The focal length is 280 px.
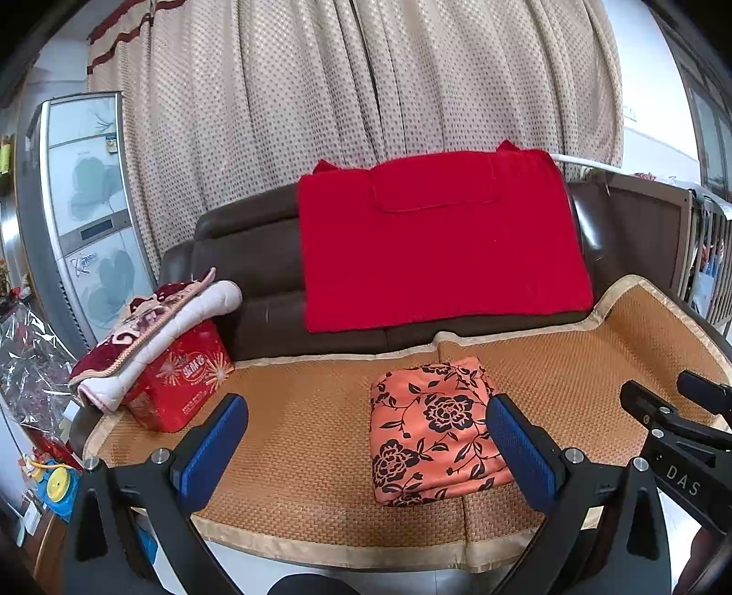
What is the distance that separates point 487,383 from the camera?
1.496 ft

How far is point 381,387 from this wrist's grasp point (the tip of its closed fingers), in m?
0.40

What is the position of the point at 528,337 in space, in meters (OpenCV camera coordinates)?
(0.437, 0.062, 0.659)

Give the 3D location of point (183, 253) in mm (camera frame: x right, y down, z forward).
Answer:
(-792, -264, 1026)

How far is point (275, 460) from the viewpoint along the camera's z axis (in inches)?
17.80

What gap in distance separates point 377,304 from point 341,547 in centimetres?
59.3

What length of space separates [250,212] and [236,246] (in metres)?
0.13

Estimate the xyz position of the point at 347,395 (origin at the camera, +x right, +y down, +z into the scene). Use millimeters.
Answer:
(-37, 177, 597)

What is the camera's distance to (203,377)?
65.1cm

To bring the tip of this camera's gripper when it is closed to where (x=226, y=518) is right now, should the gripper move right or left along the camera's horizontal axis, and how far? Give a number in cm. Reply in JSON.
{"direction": "left", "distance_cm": 24.3}

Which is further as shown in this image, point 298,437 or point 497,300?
point 497,300

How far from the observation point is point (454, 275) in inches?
29.09

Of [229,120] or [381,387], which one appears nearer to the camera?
[381,387]

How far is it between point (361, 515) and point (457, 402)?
0.771 ft

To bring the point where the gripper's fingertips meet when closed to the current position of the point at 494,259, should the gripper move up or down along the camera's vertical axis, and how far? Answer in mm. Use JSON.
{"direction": "up", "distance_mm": 189}

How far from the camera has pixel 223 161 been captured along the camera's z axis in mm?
954

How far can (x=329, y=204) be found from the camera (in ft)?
2.68

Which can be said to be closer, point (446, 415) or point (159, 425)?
point (446, 415)

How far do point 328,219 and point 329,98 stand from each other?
530 mm

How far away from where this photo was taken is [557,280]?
686 millimetres

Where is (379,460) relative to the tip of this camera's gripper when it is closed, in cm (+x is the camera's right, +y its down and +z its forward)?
(2.2, 17.9, 24.3)

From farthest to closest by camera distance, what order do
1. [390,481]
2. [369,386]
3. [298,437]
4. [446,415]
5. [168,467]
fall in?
[369,386]
[298,437]
[446,415]
[390,481]
[168,467]

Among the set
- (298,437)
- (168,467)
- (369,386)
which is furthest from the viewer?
(369,386)

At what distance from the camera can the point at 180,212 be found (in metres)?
1.05

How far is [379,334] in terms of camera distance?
2.544 ft

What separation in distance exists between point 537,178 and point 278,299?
0.92 metres

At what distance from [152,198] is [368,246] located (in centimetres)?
113.8
